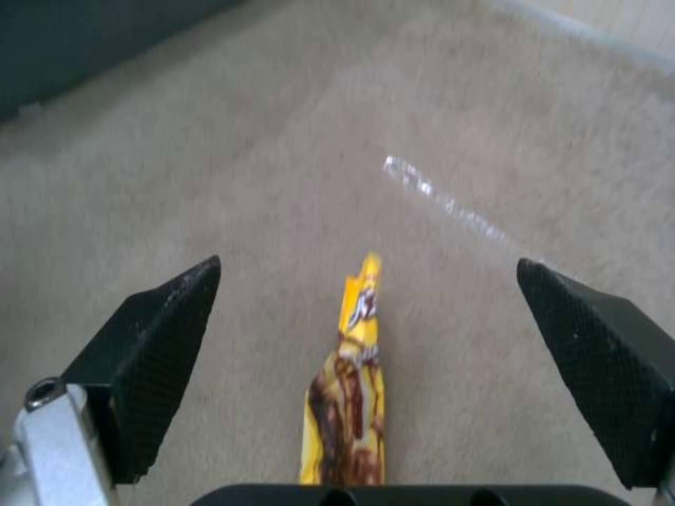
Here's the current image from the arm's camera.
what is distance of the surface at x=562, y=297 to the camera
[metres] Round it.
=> 0.10 metres
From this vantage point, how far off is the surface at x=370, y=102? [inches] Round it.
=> 19 inches
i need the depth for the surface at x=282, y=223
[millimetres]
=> 374 millimetres
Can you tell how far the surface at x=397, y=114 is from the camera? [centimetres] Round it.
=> 47 centimetres
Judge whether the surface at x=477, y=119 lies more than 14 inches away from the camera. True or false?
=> true
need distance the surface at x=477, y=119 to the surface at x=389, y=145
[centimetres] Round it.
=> 13 centimetres
